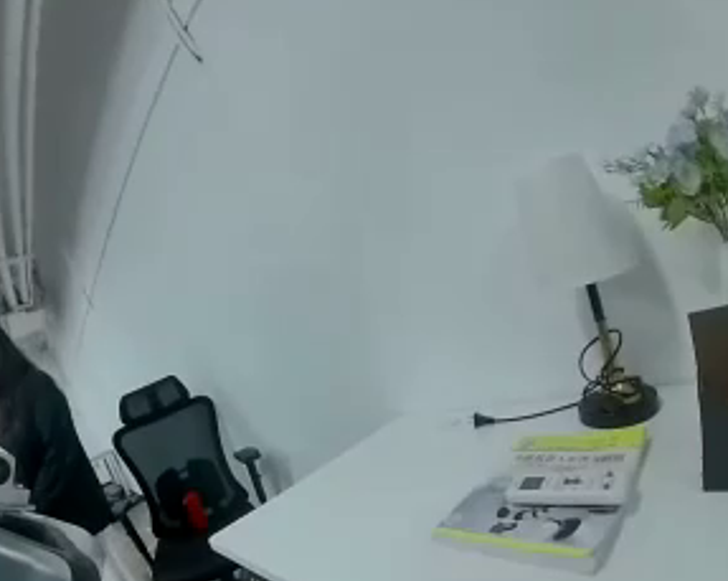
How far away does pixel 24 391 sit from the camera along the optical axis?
852 mm

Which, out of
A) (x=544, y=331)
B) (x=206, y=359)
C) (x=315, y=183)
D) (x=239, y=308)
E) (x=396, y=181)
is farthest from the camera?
(x=206, y=359)

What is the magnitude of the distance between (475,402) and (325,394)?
477mm

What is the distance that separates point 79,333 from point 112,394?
761 millimetres

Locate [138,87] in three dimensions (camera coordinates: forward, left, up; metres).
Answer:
(1.420, 0.829, 0.906)

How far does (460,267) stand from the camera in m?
0.858

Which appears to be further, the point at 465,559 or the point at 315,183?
the point at 315,183

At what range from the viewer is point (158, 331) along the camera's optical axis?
1845 mm

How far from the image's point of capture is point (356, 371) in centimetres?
108.1

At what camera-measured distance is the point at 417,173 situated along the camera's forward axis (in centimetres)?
87.3

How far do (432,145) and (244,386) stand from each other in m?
1.084

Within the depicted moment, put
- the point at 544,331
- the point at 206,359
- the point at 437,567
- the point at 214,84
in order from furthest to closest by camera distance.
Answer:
the point at 206,359, the point at 214,84, the point at 544,331, the point at 437,567

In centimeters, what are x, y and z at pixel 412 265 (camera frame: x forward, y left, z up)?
(92.5, -10.7, 5.7)

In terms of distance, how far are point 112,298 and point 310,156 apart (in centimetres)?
190.3

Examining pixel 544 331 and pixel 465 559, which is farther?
pixel 544 331

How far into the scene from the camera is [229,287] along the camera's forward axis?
1.367m

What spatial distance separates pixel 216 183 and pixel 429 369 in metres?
0.905

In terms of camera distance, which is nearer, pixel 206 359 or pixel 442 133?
pixel 442 133

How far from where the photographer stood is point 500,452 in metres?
0.583

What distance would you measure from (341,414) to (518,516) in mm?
810

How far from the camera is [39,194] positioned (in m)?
2.460

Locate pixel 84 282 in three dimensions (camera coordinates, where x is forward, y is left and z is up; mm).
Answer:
(2505, 2088, 193)

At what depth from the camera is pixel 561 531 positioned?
0.340 m
